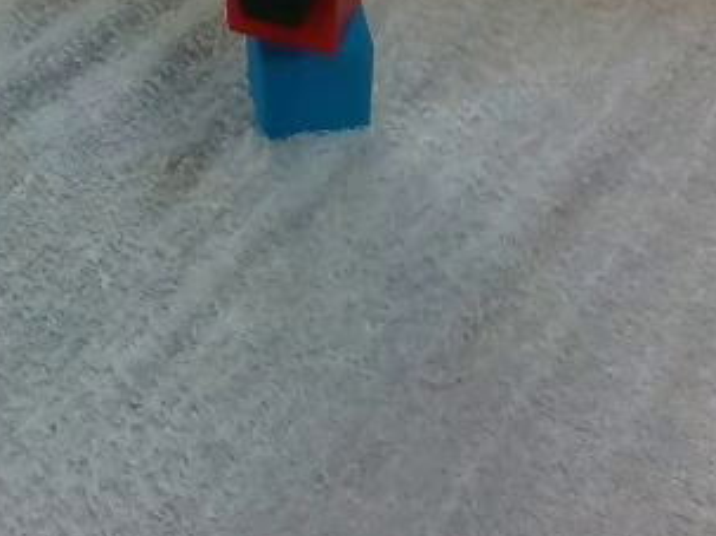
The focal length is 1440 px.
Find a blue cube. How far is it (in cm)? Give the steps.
Position in the image: (306, 90)
Edge pixels: (250, 88), (371, 67)
Span in pixels = sqrt((371 - 250)^2 + (88 - 67)^2) = 123 px
Physical span ≈ 3.9 cm
Distance = focal length * physical span / span in pixels = 1440 * 3.9 / 123 = 45.7 cm
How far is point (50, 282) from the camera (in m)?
0.432
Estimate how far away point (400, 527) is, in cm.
37.9
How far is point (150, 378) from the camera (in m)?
0.410
